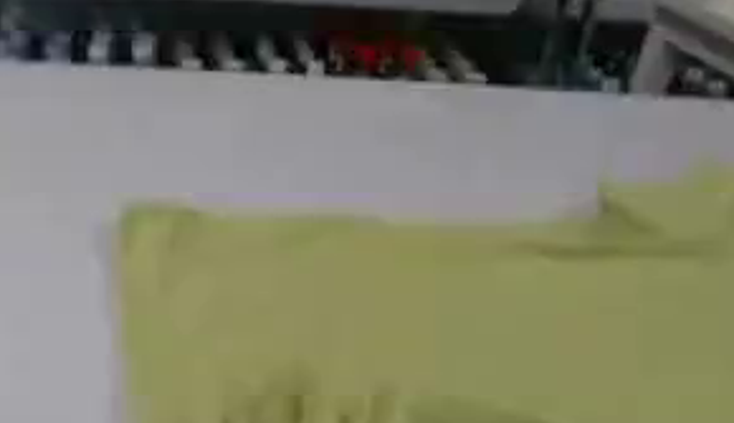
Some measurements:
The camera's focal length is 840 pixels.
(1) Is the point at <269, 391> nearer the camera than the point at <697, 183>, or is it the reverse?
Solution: The point at <269, 391>
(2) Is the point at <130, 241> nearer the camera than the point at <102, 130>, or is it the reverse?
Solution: The point at <130, 241>
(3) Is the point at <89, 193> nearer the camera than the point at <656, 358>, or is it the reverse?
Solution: The point at <656, 358>
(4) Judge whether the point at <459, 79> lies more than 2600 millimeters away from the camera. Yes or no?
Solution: No
